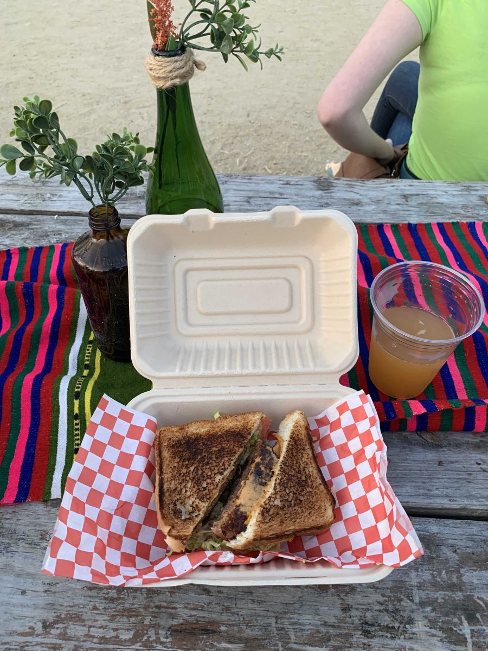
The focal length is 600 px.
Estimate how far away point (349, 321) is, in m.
0.578
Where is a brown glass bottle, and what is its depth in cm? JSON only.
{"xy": [104, 281], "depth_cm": 58.6}
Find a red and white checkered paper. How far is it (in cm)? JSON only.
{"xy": [139, 542], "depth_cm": 52.3}
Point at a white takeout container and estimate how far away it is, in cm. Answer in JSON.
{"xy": [244, 333], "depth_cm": 60.9}
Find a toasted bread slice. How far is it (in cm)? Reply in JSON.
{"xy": [197, 468], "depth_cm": 54.7}
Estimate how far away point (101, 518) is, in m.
0.514
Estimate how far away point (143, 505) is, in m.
0.540
